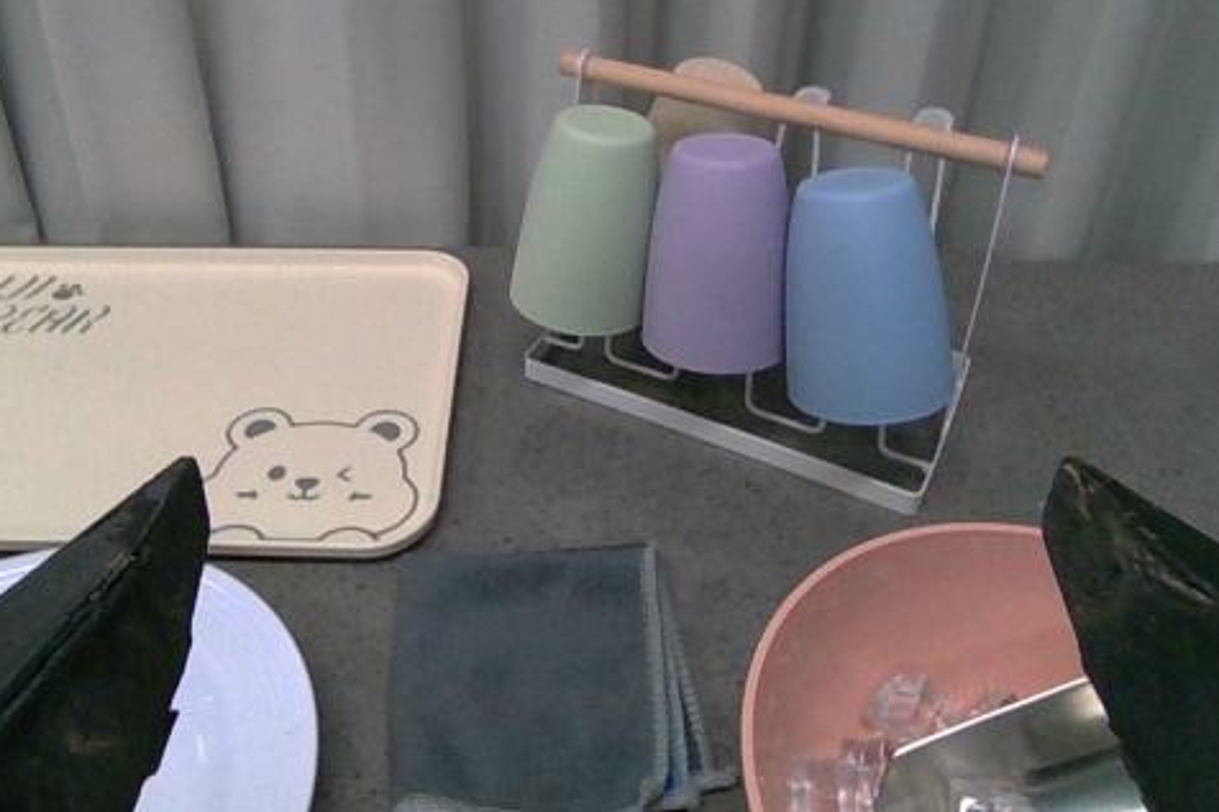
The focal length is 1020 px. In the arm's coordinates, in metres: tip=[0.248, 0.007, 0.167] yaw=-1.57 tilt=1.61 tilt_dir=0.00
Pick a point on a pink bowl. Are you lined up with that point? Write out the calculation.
Pink bowl: at (905, 654)
Going straight down, the gripper lands: below the image
Error right in the image ~ 0.128 m
Error up in the image ~ 0.190 m
Image right, in the arm's axes = (cos(yaw), sin(yaw)) = (cos(-1.57), sin(-1.57)) = (0.001, -1.000)
Image up, in the arm's axes = (-sin(yaw), cos(yaw)) = (1.000, 0.001)
Move = error right * image right + error up * image up = 0.128 * (0.001, -1.000) + 0.190 * (1.000, 0.001) = (0.190, -0.128) m
Target = tip + move = (0.248, 0.007) + (0.190, -0.128) = (0.438, -0.121) m
Length of the move = sqrt(0.190**2 + (-0.128)**2) = 0.229 m
Lined up (within 0.02 m)? 0.229 >= 0.02, so no
